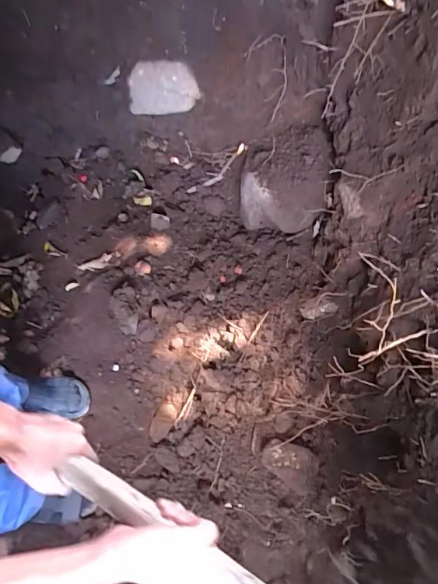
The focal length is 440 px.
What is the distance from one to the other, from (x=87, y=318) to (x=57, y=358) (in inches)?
5.10

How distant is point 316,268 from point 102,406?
0.66 metres

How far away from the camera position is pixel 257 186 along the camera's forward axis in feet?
3.73

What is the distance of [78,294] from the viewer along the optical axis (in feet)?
4.18

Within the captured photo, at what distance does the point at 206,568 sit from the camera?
439 mm

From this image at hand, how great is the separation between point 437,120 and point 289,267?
474 millimetres

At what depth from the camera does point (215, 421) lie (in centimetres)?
108.8

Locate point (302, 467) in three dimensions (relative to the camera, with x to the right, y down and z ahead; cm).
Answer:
(17.3, 36.5, 91.6)

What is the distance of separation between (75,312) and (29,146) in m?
0.51

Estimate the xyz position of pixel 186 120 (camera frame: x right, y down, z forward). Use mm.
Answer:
(-93, -490, 1266)

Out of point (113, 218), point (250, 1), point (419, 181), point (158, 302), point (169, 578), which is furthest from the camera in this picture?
point (113, 218)

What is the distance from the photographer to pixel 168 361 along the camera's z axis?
116.0 centimetres

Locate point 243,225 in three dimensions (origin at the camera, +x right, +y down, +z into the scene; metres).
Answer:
(0.070, -0.190, 1.263)

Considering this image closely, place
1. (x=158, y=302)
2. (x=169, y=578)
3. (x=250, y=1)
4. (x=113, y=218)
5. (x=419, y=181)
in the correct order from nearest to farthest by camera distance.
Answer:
(x=169, y=578)
(x=419, y=181)
(x=250, y=1)
(x=158, y=302)
(x=113, y=218)

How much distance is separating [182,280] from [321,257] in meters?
0.39

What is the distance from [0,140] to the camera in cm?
125.2

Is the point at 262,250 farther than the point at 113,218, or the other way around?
the point at 113,218

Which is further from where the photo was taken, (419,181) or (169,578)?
(419,181)

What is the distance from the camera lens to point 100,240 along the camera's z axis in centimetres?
131.0

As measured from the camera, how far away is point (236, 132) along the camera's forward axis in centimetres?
124.2

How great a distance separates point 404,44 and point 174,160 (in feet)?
2.38

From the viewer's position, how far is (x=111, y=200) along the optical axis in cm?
136.9
